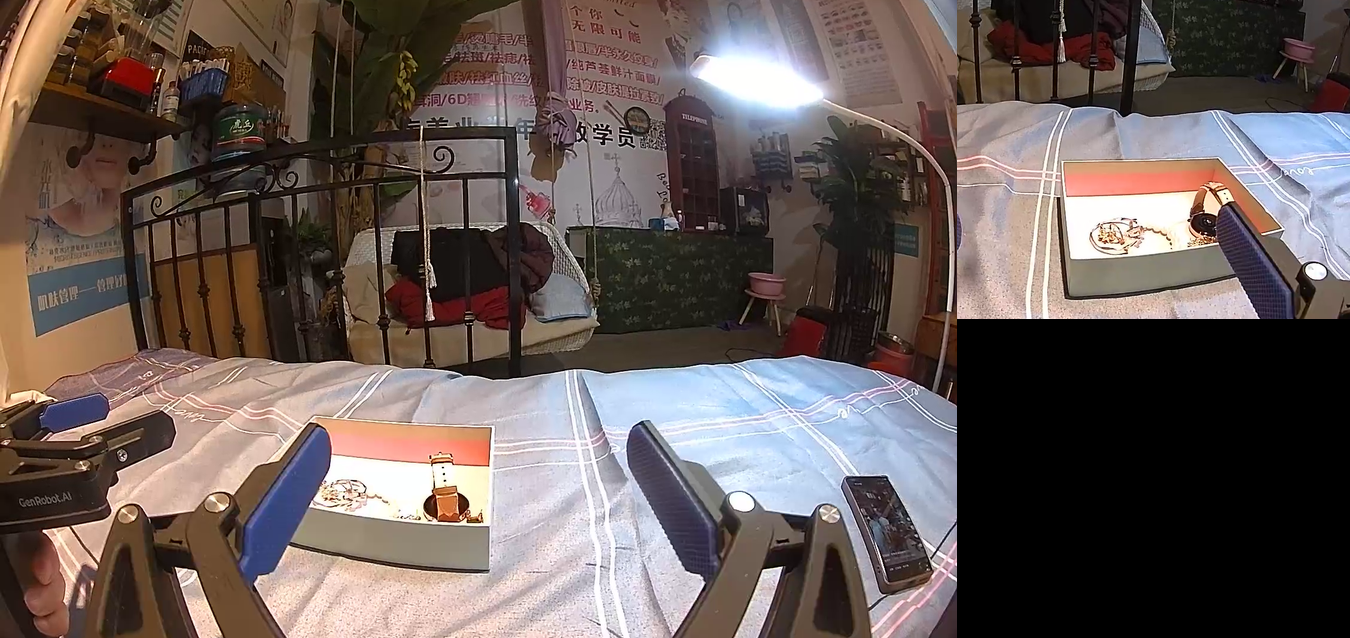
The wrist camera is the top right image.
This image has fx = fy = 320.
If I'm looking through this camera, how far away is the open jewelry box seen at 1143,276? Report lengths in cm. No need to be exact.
25cm
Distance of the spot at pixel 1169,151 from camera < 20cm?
No
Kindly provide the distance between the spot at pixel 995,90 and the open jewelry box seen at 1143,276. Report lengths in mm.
1210mm
